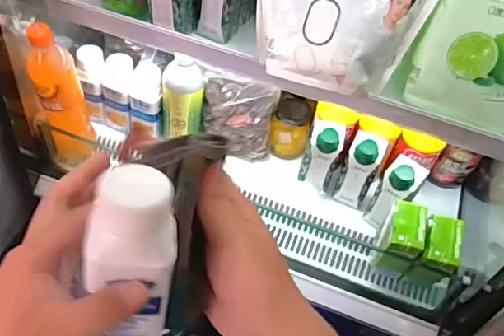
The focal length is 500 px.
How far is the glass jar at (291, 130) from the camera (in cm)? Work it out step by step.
Edge pixels: (296, 95), (283, 159)
True span ≈ 11.1 cm
Apparent span = √((296 - 283)² + (159 - 95)²) = 65 px
Depth = focal length × true span / apparent span = 500 × 11.1 / 65 = 85.4 cm
